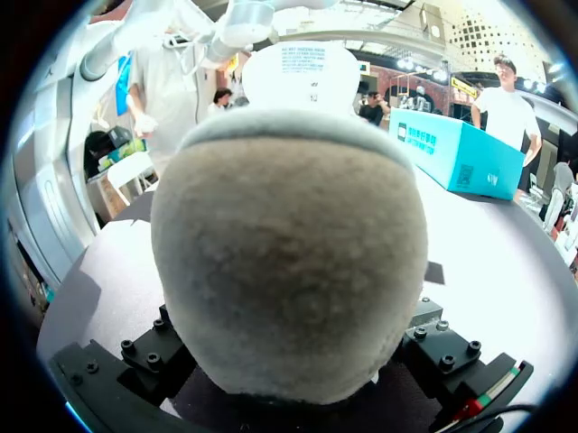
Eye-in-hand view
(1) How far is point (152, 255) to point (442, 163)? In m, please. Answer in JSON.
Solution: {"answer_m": 0.5}
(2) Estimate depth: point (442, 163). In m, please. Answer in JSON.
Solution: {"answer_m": 0.3}
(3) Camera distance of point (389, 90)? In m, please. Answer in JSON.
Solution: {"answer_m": 4.7}
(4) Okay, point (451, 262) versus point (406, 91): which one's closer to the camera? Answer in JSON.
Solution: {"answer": "point (451, 262)"}
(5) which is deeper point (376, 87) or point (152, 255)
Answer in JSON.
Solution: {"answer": "point (376, 87)"}
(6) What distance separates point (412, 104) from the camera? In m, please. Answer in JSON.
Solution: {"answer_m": 3.6}
